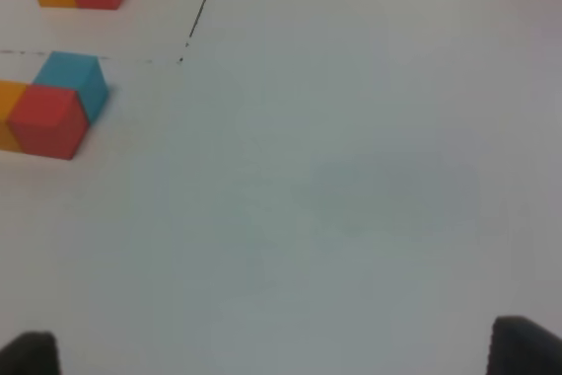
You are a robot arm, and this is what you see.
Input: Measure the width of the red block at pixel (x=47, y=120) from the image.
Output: About 58mm across.
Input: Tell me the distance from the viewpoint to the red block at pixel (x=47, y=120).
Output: Depth: 447mm.
